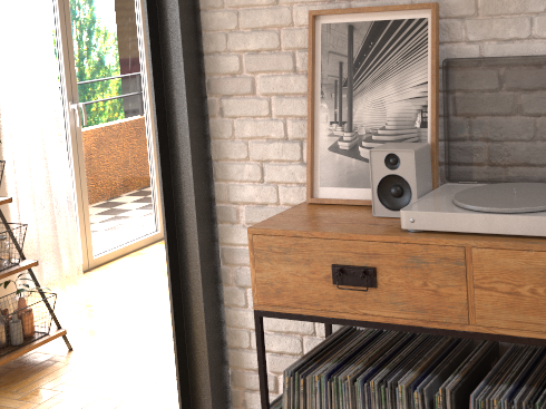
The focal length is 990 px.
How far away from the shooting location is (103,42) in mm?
6201

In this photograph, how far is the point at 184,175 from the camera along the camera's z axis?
3.32 meters

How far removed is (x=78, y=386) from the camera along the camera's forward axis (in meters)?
4.35

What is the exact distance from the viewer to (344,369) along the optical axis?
2758 mm

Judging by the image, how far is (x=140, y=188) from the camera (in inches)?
261

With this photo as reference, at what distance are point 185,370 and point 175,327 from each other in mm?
169

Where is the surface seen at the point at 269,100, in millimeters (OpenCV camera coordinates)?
(-13, -331, 3141)

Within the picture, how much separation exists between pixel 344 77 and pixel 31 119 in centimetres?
281

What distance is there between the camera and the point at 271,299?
274 cm

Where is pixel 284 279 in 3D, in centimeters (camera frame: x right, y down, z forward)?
(3, 20, 271)

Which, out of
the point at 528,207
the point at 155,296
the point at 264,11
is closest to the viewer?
the point at 528,207

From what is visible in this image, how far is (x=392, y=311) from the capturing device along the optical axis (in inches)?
101

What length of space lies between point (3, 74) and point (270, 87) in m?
2.49

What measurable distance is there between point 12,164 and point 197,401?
219 centimetres

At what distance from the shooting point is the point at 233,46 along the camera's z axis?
3162mm

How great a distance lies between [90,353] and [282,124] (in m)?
2.05

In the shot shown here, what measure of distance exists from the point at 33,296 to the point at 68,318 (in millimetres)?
242

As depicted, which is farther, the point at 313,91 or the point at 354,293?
the point at 313,91

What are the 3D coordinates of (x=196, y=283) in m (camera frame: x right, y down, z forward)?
(-0.26, 0.26, 3.39)

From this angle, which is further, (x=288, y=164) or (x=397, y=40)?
(x=288, y=164)

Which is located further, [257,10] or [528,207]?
[257,10]

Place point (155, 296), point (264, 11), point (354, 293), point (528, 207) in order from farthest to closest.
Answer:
point (155, 296) → point (264, 11) → point (354, 293) → point (528, 207)

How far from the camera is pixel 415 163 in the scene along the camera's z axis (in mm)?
2640
